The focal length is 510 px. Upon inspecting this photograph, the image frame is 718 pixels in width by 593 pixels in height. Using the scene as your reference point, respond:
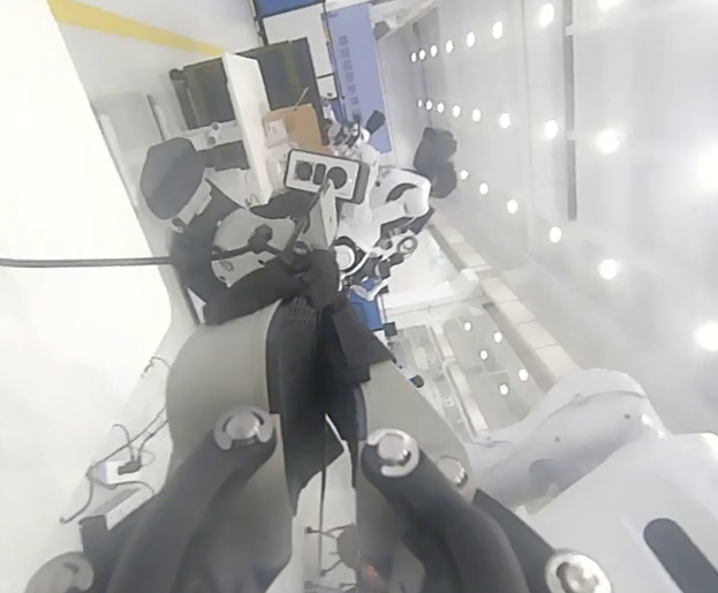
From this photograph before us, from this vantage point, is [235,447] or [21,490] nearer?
[235,447]

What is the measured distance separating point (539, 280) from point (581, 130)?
1.700 metres

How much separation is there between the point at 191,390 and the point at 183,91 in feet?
10.693

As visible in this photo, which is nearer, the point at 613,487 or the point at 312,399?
the point at 312,399

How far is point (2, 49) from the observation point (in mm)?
519

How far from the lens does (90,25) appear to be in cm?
219.0

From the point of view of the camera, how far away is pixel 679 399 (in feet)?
16.596

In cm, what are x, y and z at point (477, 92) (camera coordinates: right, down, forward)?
(147.3, -255.3, 676.5)

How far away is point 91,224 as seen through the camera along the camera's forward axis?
61.8cm

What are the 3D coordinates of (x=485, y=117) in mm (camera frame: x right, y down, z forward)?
(1594, -2272, 6834)

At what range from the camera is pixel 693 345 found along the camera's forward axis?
482.3cm

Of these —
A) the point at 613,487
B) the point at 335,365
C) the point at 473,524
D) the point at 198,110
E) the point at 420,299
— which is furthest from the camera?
the point at 420,299

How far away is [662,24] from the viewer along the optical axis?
4.535m

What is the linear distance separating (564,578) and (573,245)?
6.509 metres

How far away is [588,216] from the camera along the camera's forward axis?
5819mm

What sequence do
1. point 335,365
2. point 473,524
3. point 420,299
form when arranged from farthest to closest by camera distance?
point 420,299, point 335,365, point 473,524

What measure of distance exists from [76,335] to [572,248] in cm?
621.1

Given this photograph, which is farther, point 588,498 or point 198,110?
point 198,110

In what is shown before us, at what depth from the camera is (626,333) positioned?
18.221 feet

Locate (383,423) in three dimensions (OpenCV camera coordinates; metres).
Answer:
(0.004, 0.026, 0.101)

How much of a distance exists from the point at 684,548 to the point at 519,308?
608.1 centimetres

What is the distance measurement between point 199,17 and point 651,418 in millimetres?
4216

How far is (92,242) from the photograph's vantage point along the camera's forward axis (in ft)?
1.993
